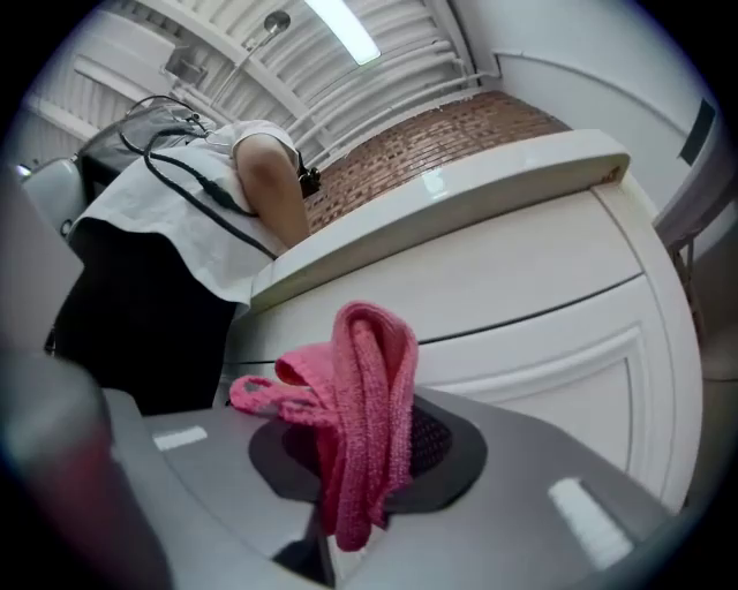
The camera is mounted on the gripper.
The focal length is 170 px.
distance camera to the point at [491, 392] (inches)	3.8
viewer distance to the point at [232, 270] (inches)	8.6
the point at [487, 287] distance from lens (inches)	4.7
the point at [377, 304] farther than the point at [479, 315] by (inches)	2.0
lens-to-point at [435, 224] distance (inches)	5.6
